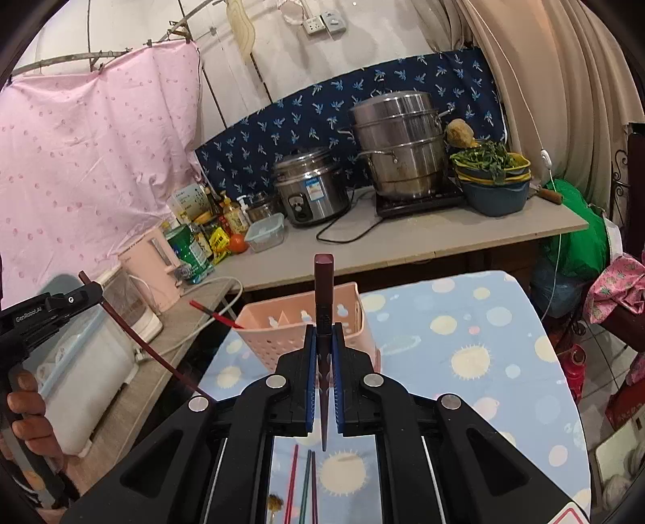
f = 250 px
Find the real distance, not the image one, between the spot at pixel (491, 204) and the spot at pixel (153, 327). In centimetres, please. Approx. 97.6 centimetres.
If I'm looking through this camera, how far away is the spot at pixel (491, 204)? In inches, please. Approx. 21.1 inches.
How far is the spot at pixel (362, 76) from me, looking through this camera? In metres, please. Approx. 0.772 metres.
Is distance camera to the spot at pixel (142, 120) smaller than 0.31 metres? No.
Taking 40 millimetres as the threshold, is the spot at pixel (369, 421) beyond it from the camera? Yes.
